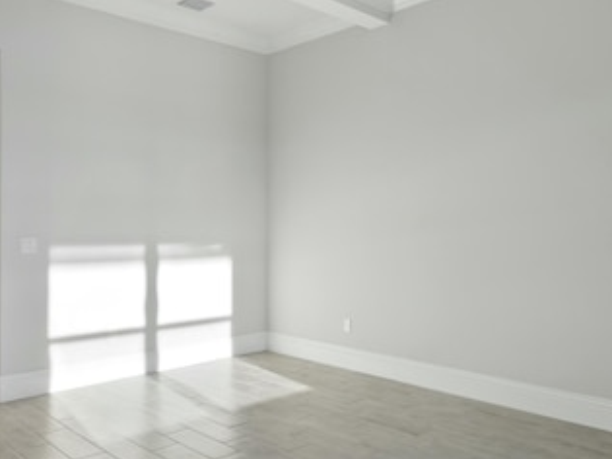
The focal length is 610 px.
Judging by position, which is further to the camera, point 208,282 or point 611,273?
point 208,282

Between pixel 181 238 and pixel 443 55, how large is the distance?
271 centimetres

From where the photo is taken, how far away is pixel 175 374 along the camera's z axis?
5.18m

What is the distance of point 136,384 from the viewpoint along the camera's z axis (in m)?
4.87

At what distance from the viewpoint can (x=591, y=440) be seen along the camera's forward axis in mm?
3582

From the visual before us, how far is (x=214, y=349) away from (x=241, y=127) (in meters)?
2.13

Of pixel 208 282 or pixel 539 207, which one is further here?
pixel 208 282

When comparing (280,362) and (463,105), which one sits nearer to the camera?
(463,105)

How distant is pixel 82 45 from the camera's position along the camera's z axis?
15.7ft

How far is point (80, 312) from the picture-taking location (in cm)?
482

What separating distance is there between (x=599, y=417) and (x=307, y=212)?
2.98 meters

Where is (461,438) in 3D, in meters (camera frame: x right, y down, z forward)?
(0.92, 1.24, 3.63)

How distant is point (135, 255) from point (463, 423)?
292cm

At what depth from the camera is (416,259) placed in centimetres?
483

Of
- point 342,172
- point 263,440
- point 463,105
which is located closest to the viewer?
point 263,440

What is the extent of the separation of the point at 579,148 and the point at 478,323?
55.4 inches

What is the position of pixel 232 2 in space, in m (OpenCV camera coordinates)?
(-0.62, -1.89, 5.09)

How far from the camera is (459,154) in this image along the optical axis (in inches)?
179

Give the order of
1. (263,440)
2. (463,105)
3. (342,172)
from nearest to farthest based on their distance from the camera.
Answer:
(263,440) < (463,105) < (342,172)

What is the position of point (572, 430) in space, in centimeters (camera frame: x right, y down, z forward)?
(164, 124, 375)

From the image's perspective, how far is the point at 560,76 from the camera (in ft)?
13.0

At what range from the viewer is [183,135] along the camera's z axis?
5483 mm

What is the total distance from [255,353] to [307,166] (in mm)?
1896
